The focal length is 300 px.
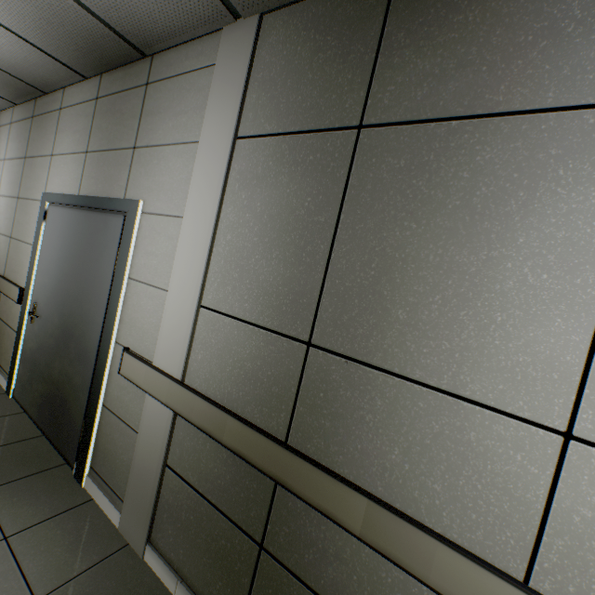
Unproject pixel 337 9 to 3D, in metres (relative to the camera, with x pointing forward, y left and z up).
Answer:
(1.44, -0.19, 1.39)

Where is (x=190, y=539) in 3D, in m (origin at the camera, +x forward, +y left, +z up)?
(1.67, 0.60, -1.36)

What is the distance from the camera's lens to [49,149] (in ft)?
10.5

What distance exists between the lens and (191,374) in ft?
5.81

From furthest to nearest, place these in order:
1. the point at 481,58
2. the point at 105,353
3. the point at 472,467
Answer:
the point at 105,353, the point at 481,58, the point at 472,467

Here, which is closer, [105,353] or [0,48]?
[105,353]

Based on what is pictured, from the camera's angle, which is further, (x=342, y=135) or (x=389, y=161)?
(x=342, y=135)

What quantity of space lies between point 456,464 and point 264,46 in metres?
2.22

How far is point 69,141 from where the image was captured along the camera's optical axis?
116 inches

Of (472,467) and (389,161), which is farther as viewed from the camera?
(389,161)

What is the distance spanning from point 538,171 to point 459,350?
0.65 meters

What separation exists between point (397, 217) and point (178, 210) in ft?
4.65

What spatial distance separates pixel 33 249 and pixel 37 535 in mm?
2634

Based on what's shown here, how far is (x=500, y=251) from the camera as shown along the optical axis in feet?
3.34

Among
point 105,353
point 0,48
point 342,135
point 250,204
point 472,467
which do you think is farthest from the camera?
point 0,48

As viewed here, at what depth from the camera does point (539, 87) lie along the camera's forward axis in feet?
3.27

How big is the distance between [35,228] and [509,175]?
4212 mm

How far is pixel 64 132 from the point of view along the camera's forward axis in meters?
3.03

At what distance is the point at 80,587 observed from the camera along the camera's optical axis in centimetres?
161

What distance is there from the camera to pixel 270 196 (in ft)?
5.14

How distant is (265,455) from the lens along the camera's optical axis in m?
1.38

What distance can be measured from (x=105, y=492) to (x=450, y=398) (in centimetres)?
243

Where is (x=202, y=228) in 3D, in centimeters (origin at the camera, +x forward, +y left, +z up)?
(178, 57, 41)
